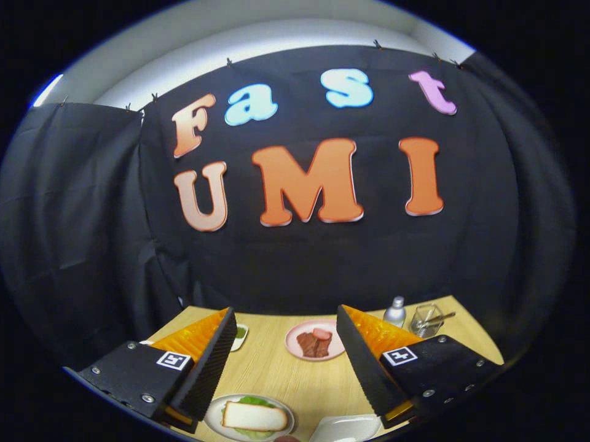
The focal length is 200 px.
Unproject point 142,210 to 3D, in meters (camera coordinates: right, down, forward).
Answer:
(-0.834, -0.075, 0.882)

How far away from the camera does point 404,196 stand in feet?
2.006

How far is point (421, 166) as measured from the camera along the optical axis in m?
0.586

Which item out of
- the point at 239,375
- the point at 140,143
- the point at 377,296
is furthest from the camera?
the point at 140,143

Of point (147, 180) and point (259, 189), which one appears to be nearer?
point (259, 189)

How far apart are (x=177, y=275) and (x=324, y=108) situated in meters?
1.169

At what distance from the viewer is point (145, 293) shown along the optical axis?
794mm

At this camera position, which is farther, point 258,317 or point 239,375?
point 258,317

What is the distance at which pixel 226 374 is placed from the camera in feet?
1.173

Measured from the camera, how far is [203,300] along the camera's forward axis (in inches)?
38.42

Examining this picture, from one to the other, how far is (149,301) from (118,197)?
68.2cm

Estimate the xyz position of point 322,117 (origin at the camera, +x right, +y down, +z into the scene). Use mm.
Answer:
(103, -430, 637)

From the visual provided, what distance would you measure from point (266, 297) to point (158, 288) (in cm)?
63.5

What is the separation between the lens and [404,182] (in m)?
0.606

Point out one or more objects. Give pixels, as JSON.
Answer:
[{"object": "black cloth wall", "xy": [82, 233]}, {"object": "round grey plate", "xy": [213, 412]}]

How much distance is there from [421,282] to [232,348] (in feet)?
2.351

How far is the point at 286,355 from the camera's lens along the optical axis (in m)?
0.453

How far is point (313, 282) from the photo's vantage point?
725 millimetres
